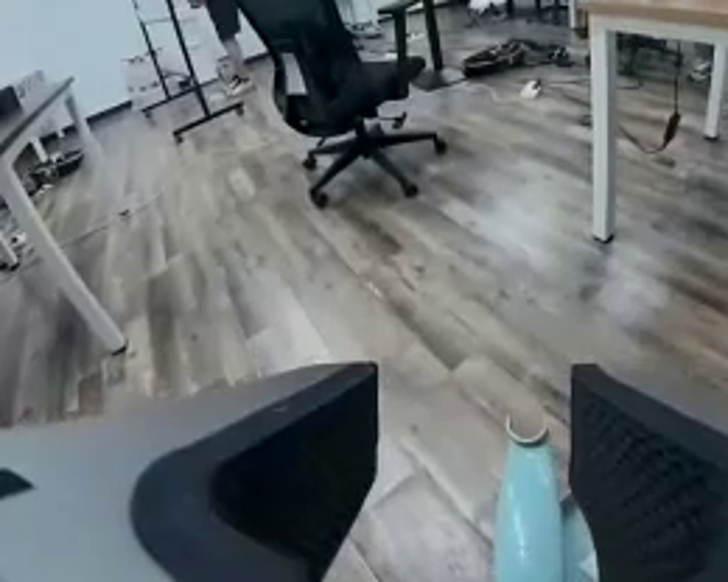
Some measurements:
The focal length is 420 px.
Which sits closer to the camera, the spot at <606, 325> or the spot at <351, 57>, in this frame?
spot at <606, 325>
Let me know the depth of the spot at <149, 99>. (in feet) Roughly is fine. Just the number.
13
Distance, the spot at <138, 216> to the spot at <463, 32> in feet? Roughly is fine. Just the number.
11
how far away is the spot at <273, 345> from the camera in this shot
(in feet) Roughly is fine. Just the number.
4
